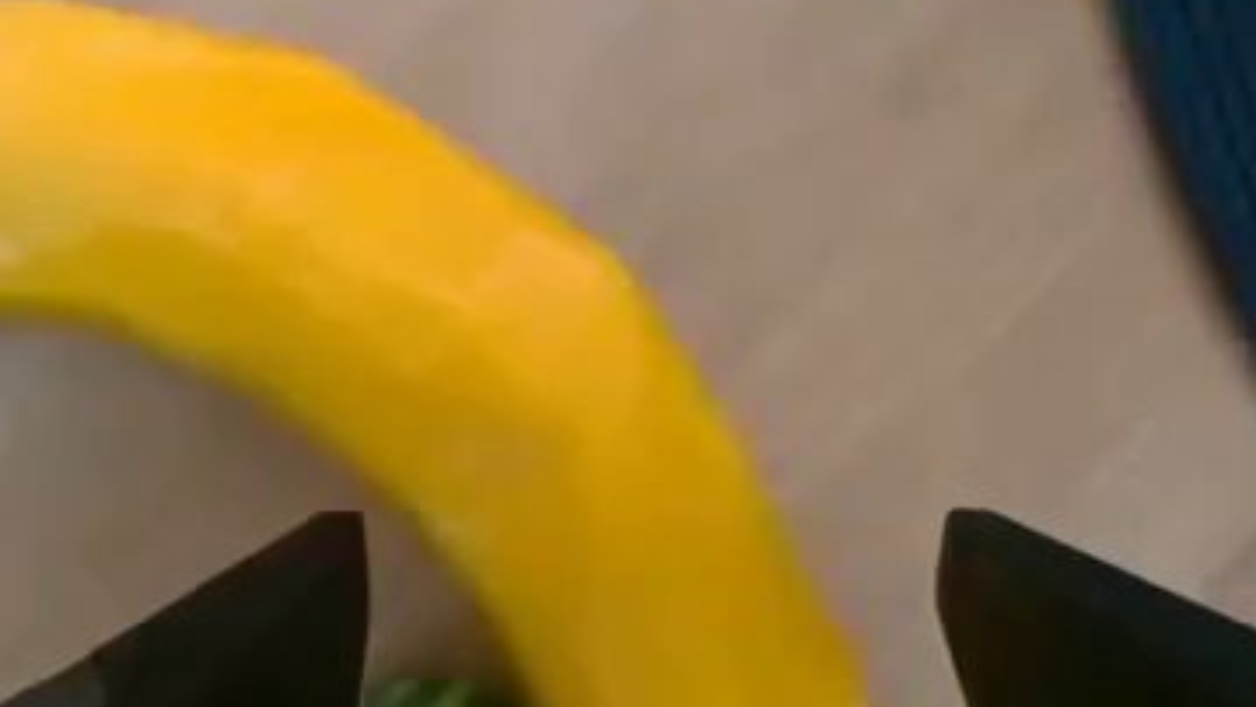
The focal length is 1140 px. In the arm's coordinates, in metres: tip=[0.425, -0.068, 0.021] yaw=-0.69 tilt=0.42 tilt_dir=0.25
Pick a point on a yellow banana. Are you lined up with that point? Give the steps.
Yellow banana: pixel (460, 393)
Where the gripper would land: (645, 565)
Gap right in the picture ~ -0.019 m
Gap up in the picture ~ 0.017 m
Picture right, in the arm's axes = (cos(yaw), sin(yaw)) = (cos(-0.69), sin(-0.69)) = (0.771, -0.637)
Picture up, in the arm's axes = (-sin(yaw), cos(yaw)) = (0.637, 0.771)
Move = gap right * picture right + gap up * picture up = -0.019 * (0.771, -0.637) + 0.017 * (0.637, 0.771) = (-0.004, 0.025) m
New position = tip + move = (0.425, -0.068) + (-0.004, 0.025) = (0.421, -0.043) m
Distance to move = sqrt((-0.004)**2 + 0.025**2) = 0.025 m
Lined up (within 0.02 m)? 0.025 >= 0.02, so no
